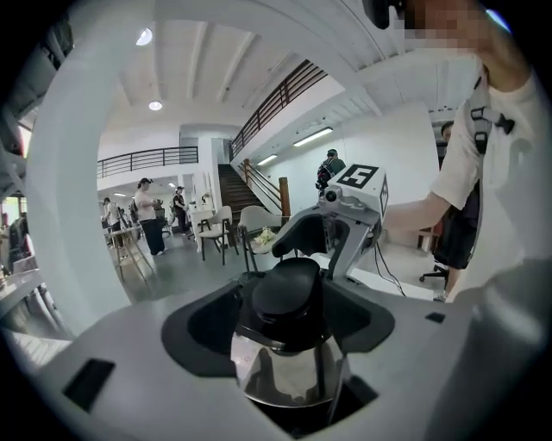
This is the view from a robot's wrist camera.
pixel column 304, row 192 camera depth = 398 centimeters.
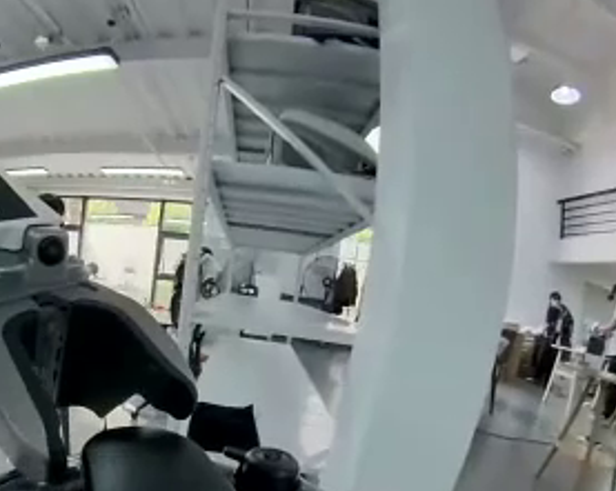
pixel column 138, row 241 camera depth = 494 centimeters.
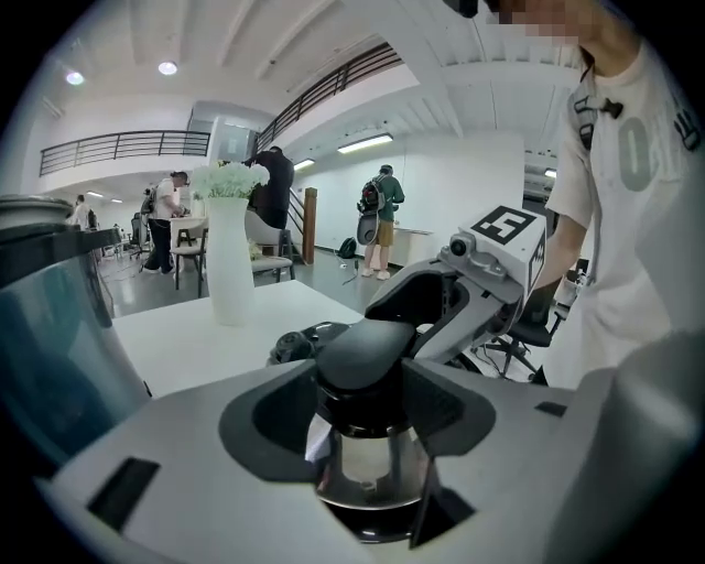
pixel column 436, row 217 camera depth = 238 centimeters.
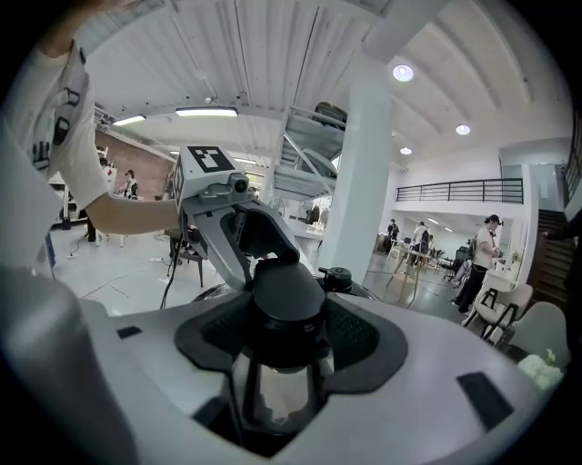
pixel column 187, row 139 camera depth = 333 centimeters.
